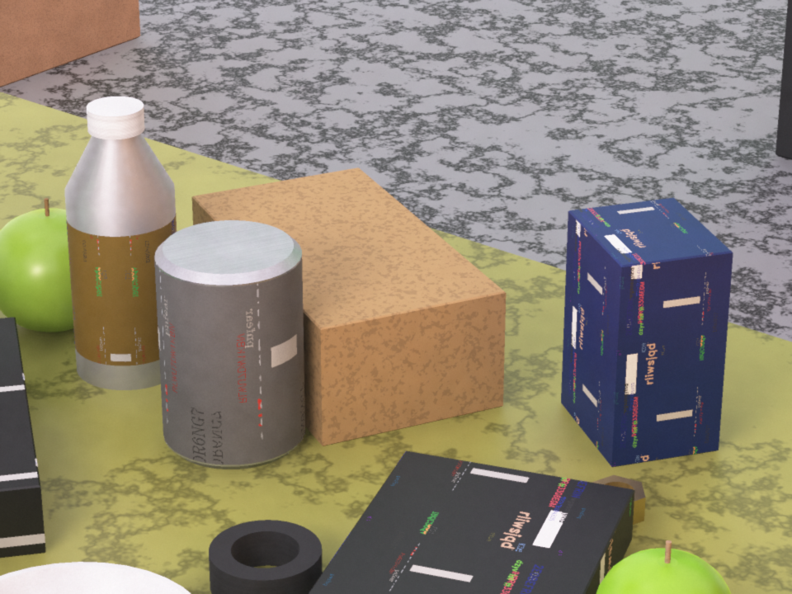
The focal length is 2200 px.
The estimated depth of the bottle at pixel 117,247 from the camera is 1.166 m.
In camera coordinates, the surface at 303,87 has a depth of 3.782 m.
The z-distance from the camera to the box at pixel 645,330 is 1.098 m.
Relative to the camera, the surface at 492,189 sits at a depth of 3.377 m.
